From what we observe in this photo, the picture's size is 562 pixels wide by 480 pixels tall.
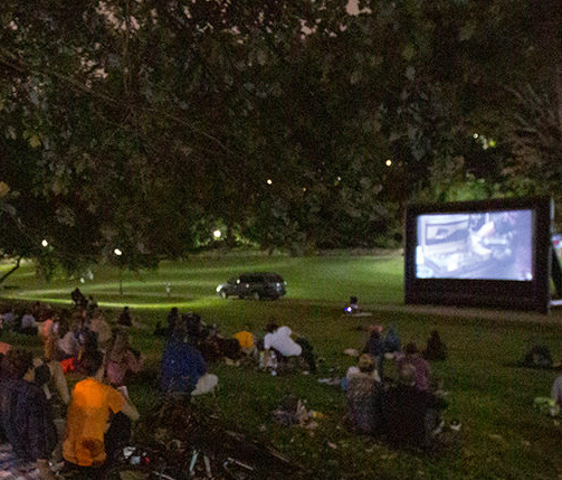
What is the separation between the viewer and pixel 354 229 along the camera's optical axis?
24.9 feet

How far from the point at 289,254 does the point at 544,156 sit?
39.9 m

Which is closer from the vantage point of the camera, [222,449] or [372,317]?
[222,449]

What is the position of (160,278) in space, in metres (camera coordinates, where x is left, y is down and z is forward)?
(9.13, 2.90, 54.63)

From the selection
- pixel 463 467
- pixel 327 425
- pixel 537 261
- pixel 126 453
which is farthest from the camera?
pixel 537 261

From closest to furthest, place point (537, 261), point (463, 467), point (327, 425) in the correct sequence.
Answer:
point (463, 467) → point (327, 425) → point (537, 261)

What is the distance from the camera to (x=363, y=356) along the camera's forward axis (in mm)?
8703

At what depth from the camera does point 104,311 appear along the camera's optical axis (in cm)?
2924

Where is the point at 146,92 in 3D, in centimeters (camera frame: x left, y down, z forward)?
(139, -153, 757)

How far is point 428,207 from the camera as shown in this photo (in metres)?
31.9

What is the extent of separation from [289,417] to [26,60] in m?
5.08

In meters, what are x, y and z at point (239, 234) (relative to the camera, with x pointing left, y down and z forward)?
(0.43, -0.06, 7.53)

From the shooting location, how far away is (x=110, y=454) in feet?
20.3

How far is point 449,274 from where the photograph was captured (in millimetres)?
31988

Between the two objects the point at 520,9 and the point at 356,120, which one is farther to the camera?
the point at 520,9

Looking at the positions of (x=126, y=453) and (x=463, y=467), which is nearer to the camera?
(x=126, y=453)

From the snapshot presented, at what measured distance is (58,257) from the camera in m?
7.94

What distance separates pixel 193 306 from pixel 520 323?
600 inches

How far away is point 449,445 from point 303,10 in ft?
16.2

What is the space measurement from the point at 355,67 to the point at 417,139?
1782mm

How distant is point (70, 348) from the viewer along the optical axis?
13716 millimetres

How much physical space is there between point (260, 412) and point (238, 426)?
3.83 feet

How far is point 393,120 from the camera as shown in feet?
26.2
